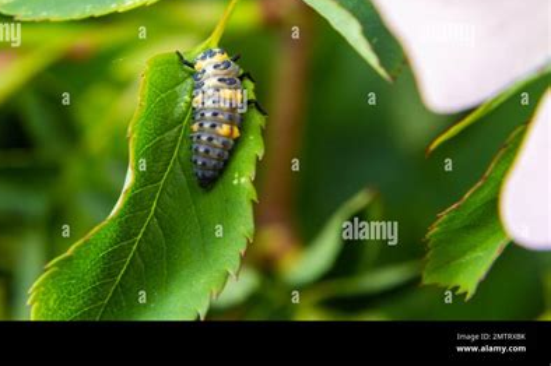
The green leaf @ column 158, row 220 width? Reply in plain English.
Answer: Best guess: 10 mm.
